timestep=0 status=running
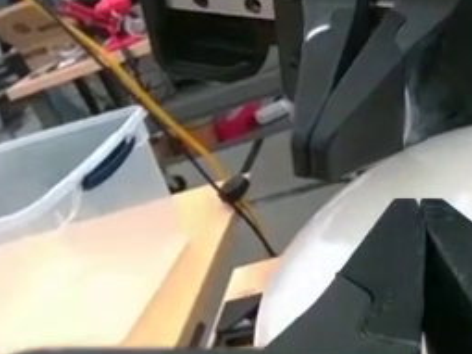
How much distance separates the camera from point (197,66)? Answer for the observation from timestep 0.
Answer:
23 cm.
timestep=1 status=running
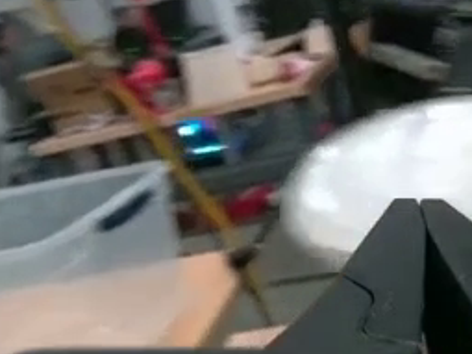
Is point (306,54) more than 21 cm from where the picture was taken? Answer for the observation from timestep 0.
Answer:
No.
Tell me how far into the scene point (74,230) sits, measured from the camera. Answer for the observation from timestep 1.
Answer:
86 cm.
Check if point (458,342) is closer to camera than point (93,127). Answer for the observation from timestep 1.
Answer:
Yes.
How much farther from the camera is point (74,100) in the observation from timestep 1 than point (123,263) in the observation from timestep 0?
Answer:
176 cm.
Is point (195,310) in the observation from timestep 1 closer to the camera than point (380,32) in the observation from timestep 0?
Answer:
No.
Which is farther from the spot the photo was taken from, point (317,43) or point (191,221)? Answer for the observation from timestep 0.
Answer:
Point (191,221).
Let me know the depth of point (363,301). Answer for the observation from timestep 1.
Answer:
7 cm.
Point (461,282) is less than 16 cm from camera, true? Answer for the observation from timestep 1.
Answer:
Yes.
